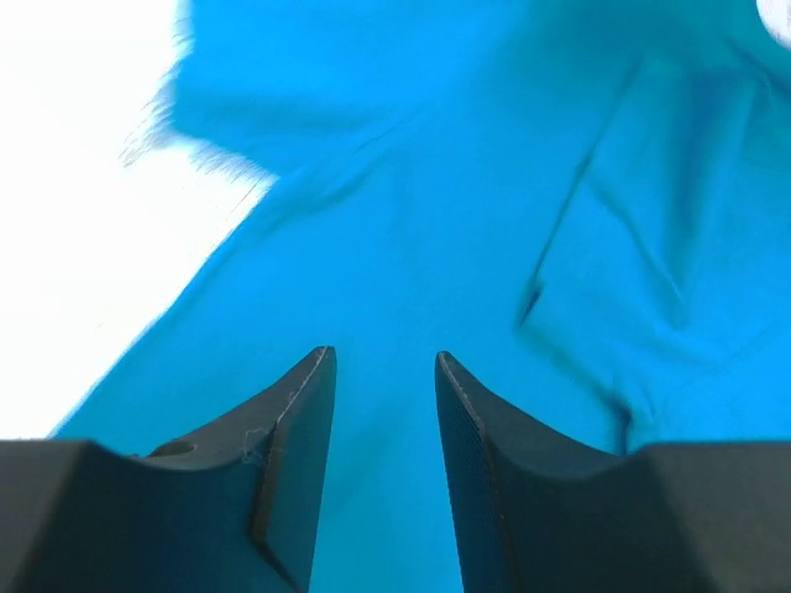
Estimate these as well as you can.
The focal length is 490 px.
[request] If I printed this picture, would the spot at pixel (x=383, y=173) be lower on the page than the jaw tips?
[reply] no
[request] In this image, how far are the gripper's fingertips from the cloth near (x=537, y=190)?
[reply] 15.1 cm
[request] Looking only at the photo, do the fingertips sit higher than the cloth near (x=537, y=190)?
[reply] no
